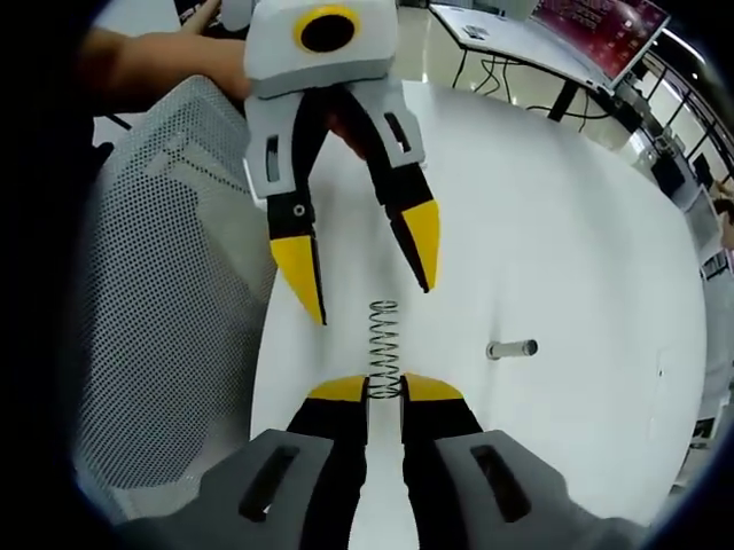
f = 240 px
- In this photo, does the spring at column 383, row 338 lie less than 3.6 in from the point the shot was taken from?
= No.
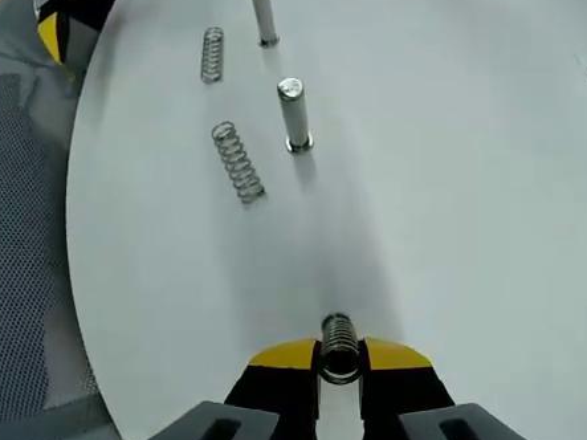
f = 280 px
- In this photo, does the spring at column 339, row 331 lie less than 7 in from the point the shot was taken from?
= Yes.
